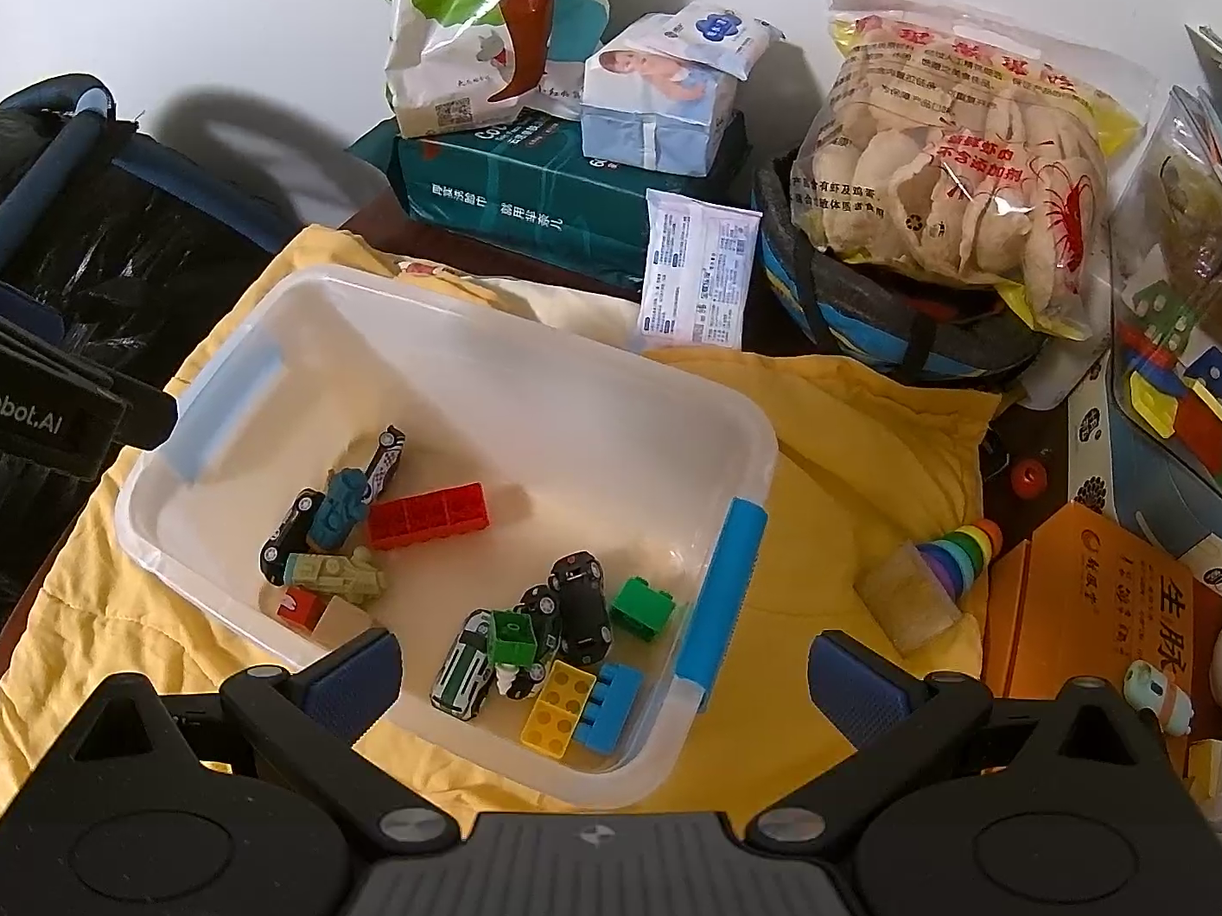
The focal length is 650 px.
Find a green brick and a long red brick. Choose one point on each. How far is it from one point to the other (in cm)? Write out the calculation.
Green brick: at (643, 607), depth ~ 35.1 cm
Long red brick: at (429, 515), depth ~ 37.9 cm
Gap in the image plane ~ 13.6 cm
Depth gap = 37.9 - 35.1 = 2.8 cm
Distance = sqrt(gap in the image plane**2 + depth gap**2) = sqrt(13.6**2 + 2.8**2) = 13.9 cm
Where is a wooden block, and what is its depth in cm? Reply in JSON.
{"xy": [909, 601], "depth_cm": 35.6}
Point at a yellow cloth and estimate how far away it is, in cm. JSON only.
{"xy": [831, 442], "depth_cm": 41.7}
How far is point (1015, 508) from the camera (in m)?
0.439
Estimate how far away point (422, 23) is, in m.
0.397
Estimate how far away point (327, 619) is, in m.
0.332
